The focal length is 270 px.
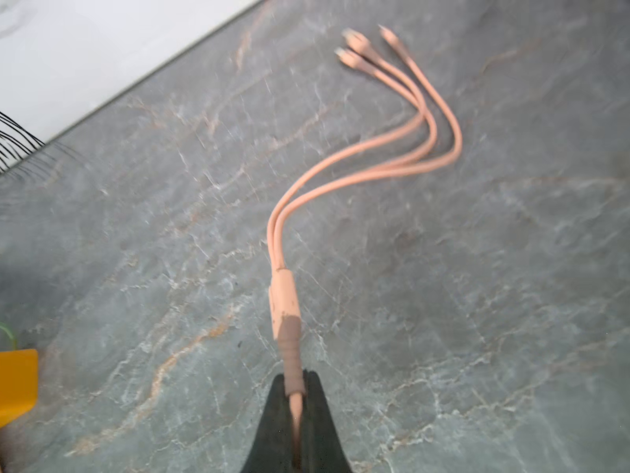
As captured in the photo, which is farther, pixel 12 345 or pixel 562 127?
pixel 12 345

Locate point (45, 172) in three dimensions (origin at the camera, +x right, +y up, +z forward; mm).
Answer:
(-337, 74, 301)

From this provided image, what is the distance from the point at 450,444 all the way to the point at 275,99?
23.6 cm

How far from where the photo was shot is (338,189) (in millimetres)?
179

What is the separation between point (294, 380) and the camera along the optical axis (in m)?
0.08

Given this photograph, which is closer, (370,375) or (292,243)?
(370,375)

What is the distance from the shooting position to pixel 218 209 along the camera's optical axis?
0.20 metres

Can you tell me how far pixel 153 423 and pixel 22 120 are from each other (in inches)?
16.76

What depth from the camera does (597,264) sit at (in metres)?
0.13

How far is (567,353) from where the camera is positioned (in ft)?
0.42

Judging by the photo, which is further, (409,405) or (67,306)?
(67,306)

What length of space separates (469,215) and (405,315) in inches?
2.44

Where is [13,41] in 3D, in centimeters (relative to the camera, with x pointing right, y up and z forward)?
(-32.7, 19.9, 25.8)

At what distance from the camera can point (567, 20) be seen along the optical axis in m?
0.16

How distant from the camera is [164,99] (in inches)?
10.38

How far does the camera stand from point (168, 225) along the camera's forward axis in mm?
217

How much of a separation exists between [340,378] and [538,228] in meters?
0.12
